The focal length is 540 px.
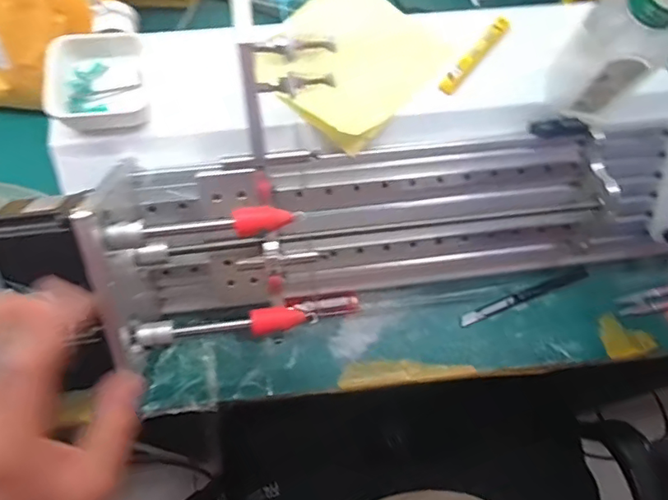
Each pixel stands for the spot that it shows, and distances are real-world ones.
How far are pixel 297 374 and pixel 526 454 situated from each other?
14.42 inches

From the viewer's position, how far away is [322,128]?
18.07 inches

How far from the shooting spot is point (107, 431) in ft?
1.015

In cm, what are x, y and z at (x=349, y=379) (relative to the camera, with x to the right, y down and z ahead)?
(1.5, 12.4, 51.7)

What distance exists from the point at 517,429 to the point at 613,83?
460 millimetres

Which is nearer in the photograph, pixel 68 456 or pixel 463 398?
pixel 68 456

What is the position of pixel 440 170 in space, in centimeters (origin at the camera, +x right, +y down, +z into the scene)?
(9.4, -7.0, 47.8)

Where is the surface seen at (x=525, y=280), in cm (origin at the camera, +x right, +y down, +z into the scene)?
(20.0, 3.2, 56.3)

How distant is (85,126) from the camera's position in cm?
44.9

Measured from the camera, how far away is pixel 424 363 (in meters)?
0.526

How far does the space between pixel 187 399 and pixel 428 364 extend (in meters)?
0.231

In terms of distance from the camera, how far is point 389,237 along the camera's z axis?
0.492 metres

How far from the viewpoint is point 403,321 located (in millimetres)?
538

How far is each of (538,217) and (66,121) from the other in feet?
1.378

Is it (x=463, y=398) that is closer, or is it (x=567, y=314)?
(x=567, y=314)

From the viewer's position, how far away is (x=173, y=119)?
457mm

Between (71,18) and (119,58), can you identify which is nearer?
(119,58)

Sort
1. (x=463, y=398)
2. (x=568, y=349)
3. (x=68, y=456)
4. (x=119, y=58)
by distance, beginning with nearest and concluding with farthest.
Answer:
(x=68, y=456) < (x=119, y=58) < (x=568, y=349) < (x=463, y=398)

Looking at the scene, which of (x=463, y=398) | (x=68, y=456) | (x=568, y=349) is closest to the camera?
(x=68, y=456)

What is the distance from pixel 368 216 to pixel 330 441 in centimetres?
36.0

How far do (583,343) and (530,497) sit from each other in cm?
26.6

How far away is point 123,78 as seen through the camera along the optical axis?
45.5cm

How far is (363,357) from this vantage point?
0.524 metres
